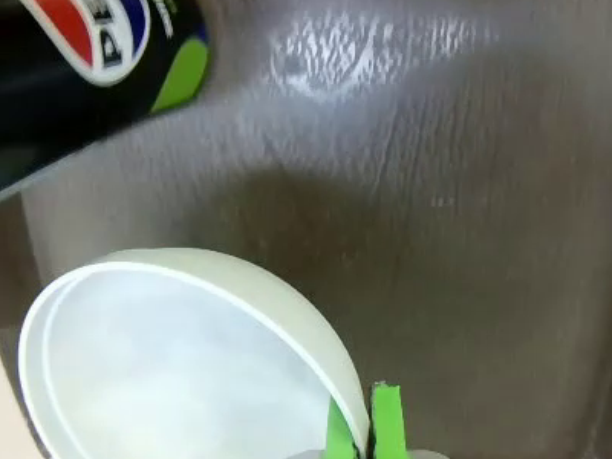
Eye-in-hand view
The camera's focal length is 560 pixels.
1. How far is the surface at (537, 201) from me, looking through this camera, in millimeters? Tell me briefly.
Estimated at 175mm.
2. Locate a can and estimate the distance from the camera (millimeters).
(16, 57), 91mm
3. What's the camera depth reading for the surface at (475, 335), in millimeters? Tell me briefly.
About 200mm.
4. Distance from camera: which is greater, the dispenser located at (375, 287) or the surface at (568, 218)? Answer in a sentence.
I can't find the dispenser in this picture.
